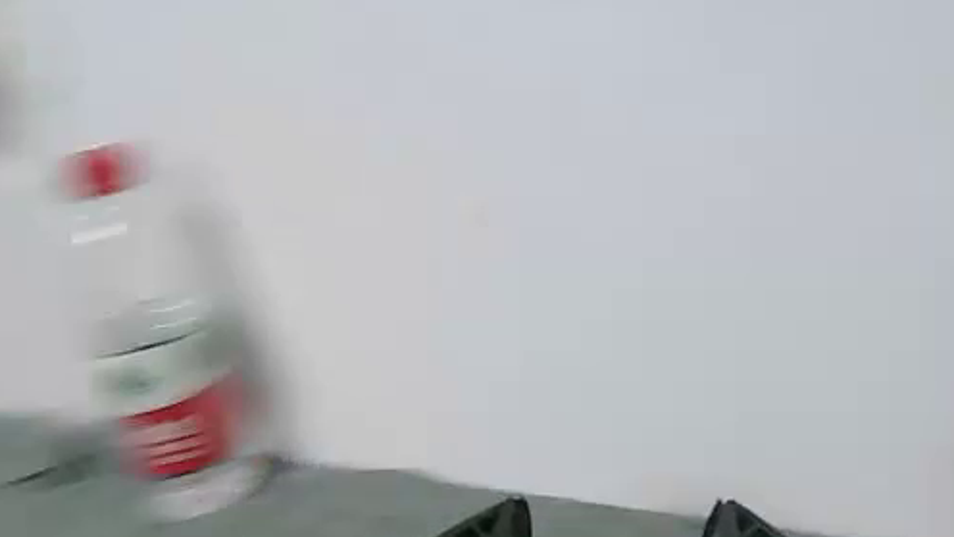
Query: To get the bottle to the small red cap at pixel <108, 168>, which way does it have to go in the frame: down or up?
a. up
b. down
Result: a.
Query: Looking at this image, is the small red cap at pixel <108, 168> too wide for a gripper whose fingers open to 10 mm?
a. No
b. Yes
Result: b.
